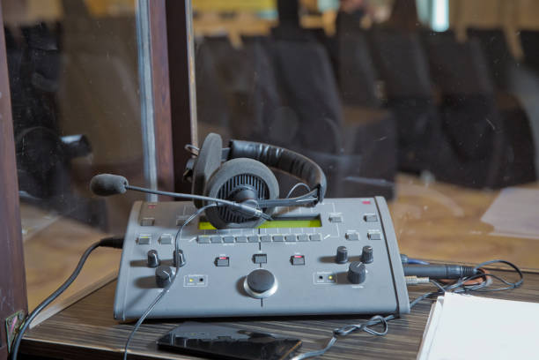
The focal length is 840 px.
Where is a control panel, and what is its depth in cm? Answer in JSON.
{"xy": [262, 263], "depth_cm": 88.5}
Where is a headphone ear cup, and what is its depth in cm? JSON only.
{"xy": [239, 190], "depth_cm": 91.5}
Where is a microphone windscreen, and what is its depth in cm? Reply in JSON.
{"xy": [108, 184], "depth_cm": 87.5}
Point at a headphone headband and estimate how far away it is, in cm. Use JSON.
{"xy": [282, 162], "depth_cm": 102.4}
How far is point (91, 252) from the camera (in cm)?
99.0
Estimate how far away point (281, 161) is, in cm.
102.4
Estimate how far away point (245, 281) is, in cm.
87.1
